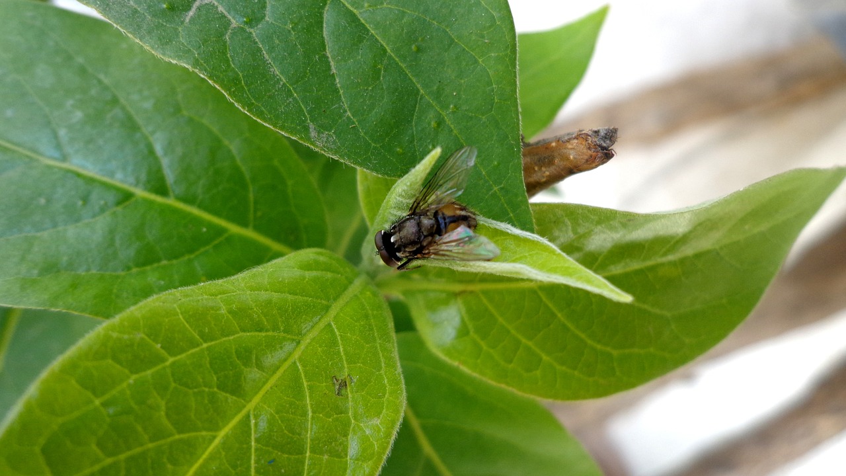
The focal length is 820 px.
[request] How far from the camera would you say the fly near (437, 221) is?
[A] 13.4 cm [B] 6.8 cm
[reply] [B] 6.8 cm
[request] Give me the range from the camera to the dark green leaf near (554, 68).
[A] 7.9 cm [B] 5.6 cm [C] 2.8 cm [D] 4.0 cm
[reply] [A] 7.9 cm
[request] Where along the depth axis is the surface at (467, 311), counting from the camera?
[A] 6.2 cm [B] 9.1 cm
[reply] [A] 6.2 cm
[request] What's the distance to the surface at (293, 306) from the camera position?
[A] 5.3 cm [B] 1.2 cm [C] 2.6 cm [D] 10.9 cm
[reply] [A] 5.3 cm
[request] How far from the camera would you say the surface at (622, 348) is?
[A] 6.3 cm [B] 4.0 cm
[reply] [A] 6.3 cm
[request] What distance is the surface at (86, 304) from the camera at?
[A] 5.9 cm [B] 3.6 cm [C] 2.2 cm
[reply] [A] 5.9 cm
